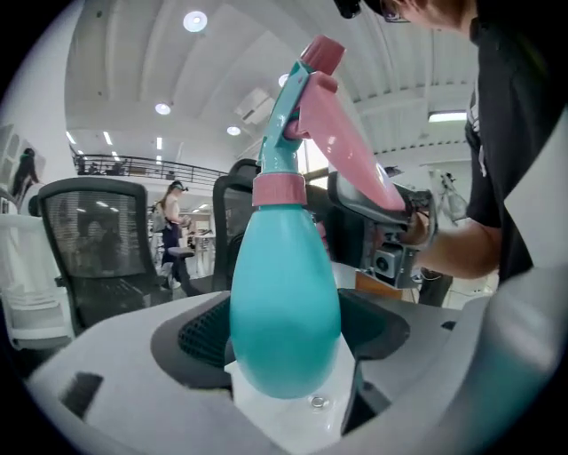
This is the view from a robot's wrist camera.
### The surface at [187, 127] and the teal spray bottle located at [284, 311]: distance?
659.0 cm

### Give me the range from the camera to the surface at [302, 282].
7.9 cm

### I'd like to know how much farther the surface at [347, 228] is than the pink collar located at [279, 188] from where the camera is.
5.0 cm

